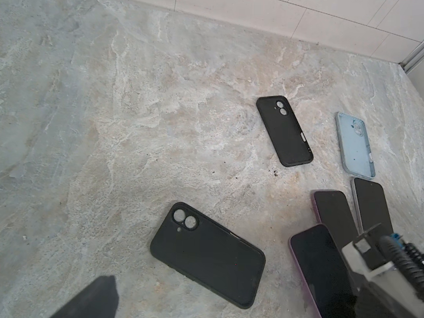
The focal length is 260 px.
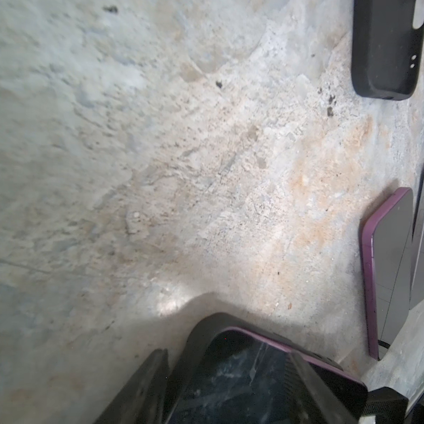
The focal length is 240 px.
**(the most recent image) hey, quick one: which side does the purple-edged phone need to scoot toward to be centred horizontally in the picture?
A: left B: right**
A

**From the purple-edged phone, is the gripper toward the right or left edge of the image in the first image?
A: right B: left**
B

